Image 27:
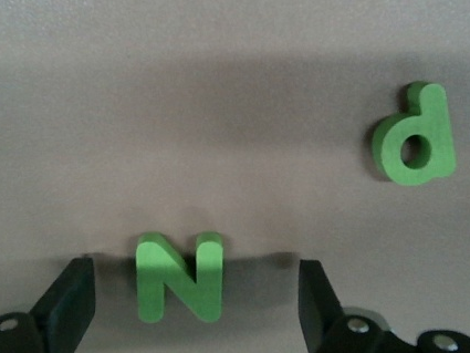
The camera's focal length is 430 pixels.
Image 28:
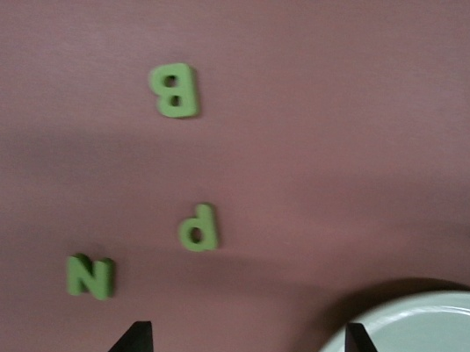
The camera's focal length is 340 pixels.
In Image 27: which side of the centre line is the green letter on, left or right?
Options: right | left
left
